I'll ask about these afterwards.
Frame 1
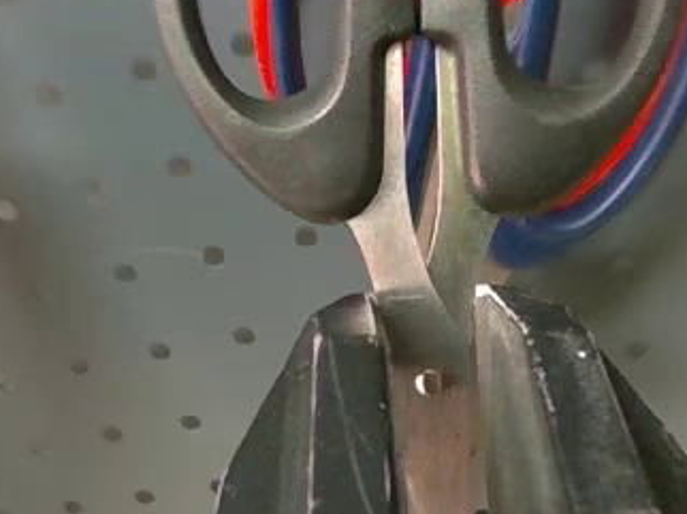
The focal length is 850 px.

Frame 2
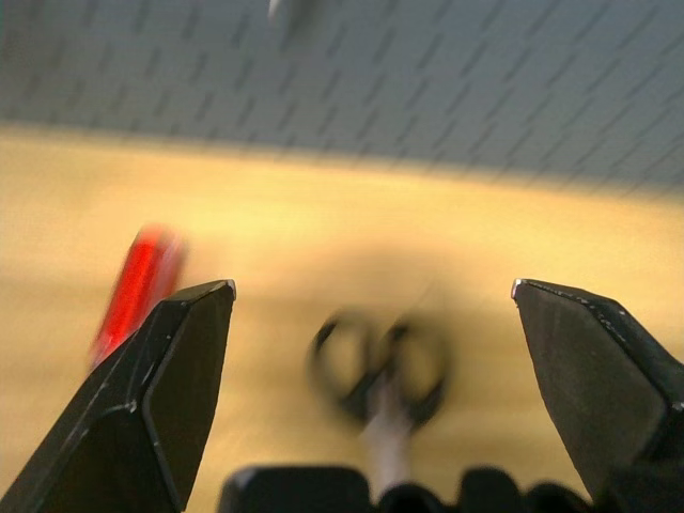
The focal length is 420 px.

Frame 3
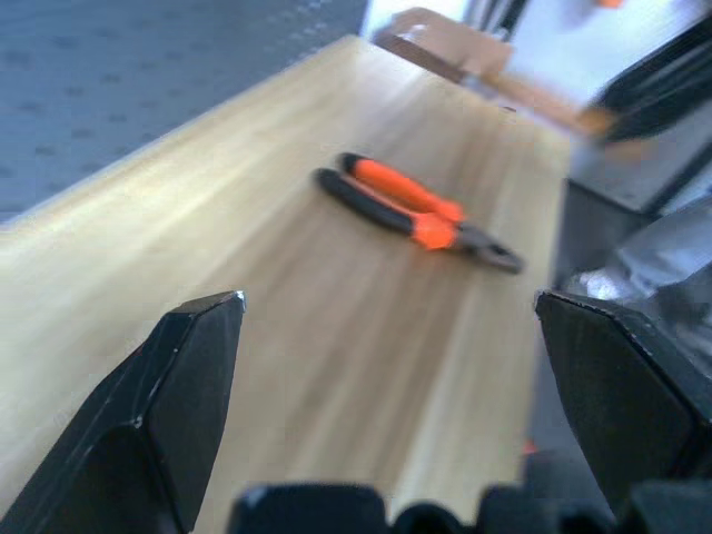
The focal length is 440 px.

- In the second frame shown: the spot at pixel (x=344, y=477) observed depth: 5 cm
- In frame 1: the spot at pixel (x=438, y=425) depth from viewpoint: 11 cm
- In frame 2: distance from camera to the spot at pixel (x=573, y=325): 8 cm
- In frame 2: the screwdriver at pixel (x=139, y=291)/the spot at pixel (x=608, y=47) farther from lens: The spot at pixel (x=608, y=47)
